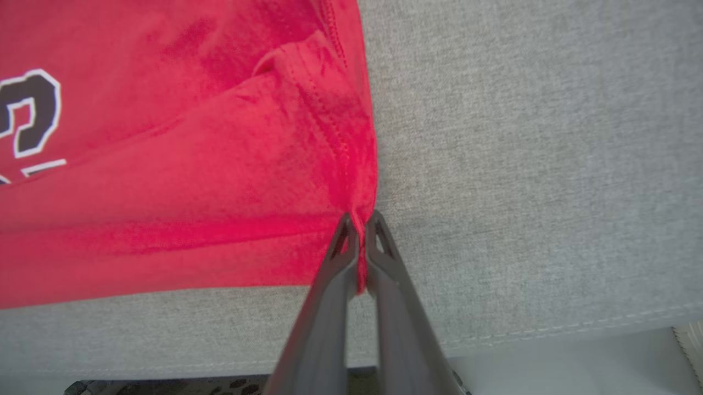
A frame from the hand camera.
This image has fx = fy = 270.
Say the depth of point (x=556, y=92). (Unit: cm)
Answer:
Estimated at 10.3 cm.
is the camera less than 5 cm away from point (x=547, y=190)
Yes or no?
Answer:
No
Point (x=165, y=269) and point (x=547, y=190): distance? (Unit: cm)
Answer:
Roughly 16.7 cm in a straight line.
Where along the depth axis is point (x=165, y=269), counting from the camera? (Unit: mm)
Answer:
124 mm or so.
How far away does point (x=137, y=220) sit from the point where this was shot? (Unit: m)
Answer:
Somewhere near 0.122 m.
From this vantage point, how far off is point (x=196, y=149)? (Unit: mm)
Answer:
It's 115 mm away.
